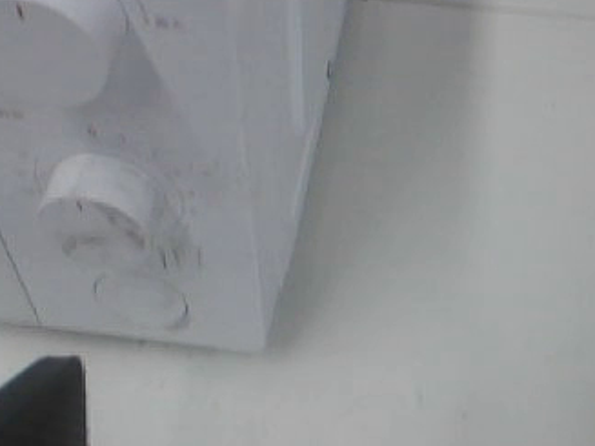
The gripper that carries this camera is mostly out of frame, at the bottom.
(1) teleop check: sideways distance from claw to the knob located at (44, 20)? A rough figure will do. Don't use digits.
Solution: seven centimetres to the left
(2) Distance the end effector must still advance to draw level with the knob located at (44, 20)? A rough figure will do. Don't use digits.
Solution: twelve centimetres
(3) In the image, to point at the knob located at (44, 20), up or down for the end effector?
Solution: up
